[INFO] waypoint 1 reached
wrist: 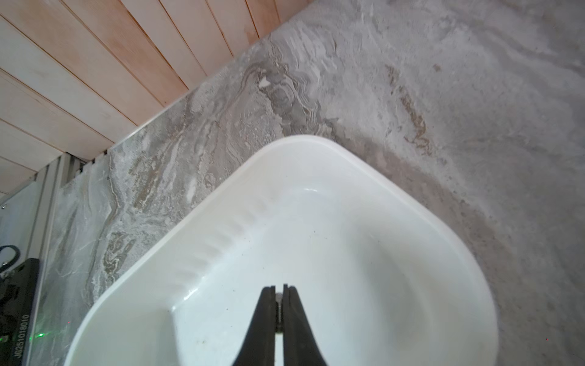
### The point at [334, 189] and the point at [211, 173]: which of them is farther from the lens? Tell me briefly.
Farther: the point at [211, 173]

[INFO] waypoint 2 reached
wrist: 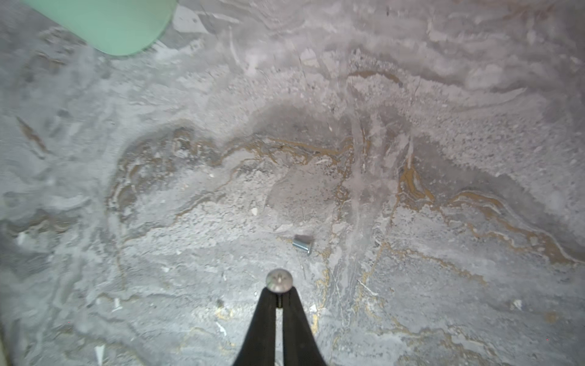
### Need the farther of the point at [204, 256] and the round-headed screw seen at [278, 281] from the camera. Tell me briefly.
My answer is the point at [204, 256].

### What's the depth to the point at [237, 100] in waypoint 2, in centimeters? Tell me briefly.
I'd say 17.1 cm.

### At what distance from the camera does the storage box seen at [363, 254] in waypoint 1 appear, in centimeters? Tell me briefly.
About 16.5 cm from the camera.

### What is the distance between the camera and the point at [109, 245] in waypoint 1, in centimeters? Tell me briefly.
The point at [109, 245] in waypoint 1 sits about 26.8 cm away.

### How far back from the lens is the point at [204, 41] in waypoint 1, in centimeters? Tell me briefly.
That's 35.5 cm.

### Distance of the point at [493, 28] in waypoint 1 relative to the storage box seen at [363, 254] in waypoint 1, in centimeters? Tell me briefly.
It comes to 26.9 cm.

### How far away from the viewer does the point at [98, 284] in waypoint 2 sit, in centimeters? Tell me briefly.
Depth: 19.0 cm.

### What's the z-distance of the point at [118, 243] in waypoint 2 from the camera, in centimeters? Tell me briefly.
Its depth is about 18.7 cm.

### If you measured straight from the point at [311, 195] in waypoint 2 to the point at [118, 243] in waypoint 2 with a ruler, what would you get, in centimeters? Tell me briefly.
It comes to 18.0 cm.

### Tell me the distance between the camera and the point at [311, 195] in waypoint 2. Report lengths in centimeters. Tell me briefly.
The depth is 16.4 cm.

